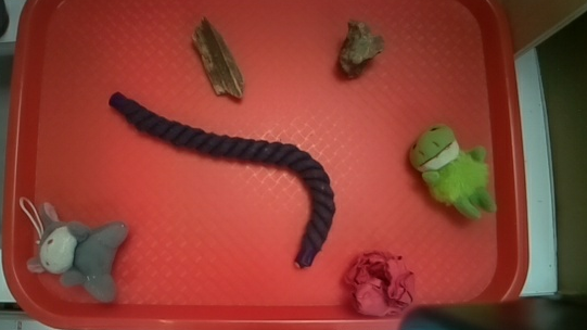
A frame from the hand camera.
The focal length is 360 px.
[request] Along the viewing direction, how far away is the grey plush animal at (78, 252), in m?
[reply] Close to 0.255 meters.
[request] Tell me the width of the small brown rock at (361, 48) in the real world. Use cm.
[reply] Roughly 2.6 centimeters.
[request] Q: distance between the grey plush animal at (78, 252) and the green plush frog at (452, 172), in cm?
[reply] Roughly 28.4 centimeters in a straight line.
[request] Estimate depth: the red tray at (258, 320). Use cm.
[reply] 26.0 centimeters, roughly.
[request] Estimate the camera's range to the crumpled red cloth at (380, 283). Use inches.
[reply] It's roughly 10.3 inches from the lens.
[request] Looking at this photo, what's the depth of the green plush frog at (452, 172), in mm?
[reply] Approximately 267 millimeters.
